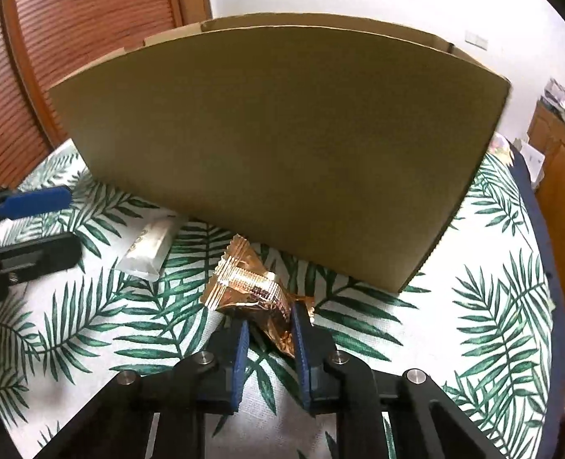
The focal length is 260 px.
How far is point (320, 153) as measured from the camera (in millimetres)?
89

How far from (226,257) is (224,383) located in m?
0.053

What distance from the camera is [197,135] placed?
108mm

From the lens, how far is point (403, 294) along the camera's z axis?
0.133 m

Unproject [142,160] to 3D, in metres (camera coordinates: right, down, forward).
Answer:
(-0.091, -0.047, 0.146)

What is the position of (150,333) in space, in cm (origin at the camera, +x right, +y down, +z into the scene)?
(-7.4, 5.9, 12.2)

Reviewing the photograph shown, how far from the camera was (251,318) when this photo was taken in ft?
0.348

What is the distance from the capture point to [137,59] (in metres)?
0.081

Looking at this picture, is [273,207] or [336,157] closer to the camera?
[336,157]

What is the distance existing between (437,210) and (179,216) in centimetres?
16.3

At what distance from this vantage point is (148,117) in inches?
4.33

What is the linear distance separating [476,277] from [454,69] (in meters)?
0.146

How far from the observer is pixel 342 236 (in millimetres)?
118

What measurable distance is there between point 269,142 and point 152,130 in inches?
2.78

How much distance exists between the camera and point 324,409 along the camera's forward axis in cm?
6.3

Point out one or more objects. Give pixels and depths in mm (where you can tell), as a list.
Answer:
- gold foil snack packet (249, 290): 103 mm
- wooden slatted door (69, 31)

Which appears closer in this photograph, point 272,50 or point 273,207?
point 272,50
